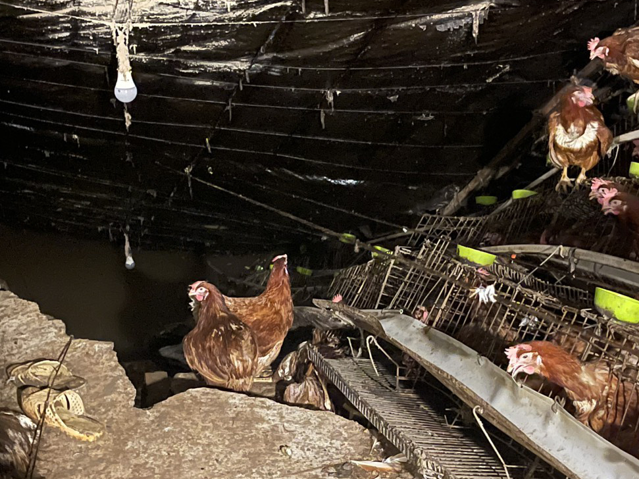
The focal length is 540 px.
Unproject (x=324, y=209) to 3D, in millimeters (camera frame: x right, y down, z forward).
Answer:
(38, -241, 4340)

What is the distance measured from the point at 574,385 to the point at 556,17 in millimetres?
1757

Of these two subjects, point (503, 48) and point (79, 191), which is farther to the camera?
point (79, 191)

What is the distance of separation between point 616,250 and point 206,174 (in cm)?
252

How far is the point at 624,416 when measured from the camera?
1.91m

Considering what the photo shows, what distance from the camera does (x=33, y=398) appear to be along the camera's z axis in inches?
90.4

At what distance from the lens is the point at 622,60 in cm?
266

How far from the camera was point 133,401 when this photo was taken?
2517 mm

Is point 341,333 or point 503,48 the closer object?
point 503,48

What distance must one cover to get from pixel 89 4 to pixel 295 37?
878 mm

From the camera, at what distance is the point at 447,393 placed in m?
2.77

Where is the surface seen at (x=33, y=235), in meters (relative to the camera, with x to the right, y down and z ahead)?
(-2.71, -0.04, 5.00)

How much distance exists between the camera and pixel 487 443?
92.7 inches

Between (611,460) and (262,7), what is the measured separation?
1997 mm

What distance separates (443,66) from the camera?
285 centimetres

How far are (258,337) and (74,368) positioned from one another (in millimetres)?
955

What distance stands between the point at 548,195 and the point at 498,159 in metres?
0.57

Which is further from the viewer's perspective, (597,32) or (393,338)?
(597,32)

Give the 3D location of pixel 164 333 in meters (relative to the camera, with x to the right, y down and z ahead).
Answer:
(-1.42, 0.85, 4.87)

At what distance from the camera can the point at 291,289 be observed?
4821 millimetres

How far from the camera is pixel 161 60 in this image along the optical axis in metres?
2.49

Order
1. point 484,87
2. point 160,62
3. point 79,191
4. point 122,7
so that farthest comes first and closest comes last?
point 79,191 > point 484,87 > point 160,62 > point 122,7

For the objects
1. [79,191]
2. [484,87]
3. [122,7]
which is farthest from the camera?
[79,191]
